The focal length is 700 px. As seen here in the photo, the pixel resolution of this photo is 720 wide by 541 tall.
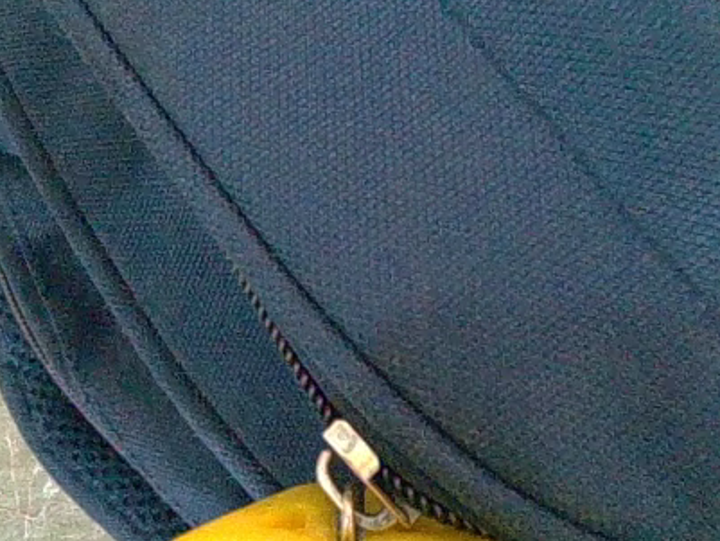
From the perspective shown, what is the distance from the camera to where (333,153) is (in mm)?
79

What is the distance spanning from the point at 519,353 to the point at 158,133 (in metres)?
0.050

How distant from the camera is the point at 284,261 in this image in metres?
0.081

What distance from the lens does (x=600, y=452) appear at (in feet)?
0.240

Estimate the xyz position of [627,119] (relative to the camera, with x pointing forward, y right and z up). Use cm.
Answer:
(7.1, 2.7, 1.5)

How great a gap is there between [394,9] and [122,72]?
35 mm

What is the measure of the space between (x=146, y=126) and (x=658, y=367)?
6.5cm

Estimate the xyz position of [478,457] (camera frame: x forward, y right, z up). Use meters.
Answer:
(0.075, 0.013, -0.020)

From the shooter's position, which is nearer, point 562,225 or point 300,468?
point 562,225

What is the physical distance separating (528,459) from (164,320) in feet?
0.180

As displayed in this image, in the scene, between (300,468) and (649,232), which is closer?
(649,232)

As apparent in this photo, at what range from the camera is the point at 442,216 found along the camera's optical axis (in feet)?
0.249

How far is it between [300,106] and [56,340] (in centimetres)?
6.9

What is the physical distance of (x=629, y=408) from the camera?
72 millimetres

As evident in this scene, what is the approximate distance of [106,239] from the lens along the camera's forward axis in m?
0.103

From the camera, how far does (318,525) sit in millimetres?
80

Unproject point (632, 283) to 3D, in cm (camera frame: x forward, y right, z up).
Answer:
(7.1, 2.8, -0.1)

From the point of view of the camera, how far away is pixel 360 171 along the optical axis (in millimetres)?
78

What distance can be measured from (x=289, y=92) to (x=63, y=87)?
4.3 centimetres

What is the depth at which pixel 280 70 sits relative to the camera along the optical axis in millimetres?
81
